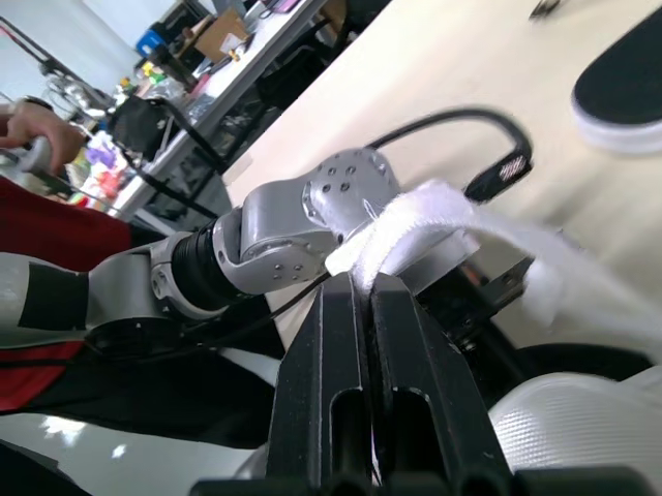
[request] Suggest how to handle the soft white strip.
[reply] Grip it firmly and pull gently.
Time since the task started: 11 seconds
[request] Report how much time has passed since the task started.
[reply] 11 seconds
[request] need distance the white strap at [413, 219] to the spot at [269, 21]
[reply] 152.9 cm
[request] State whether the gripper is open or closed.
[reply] The gripper is closed, with the white strip at its fingertips.
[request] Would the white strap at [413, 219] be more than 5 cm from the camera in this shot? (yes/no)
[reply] yes
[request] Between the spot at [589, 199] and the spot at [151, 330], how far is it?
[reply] 30.3 cm
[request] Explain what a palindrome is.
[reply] A palindrome is a word or phrase that reads the same forwards and backwards.
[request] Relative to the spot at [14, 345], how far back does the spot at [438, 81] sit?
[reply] 16.5 cm
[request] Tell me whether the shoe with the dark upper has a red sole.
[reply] No, its sole is white.
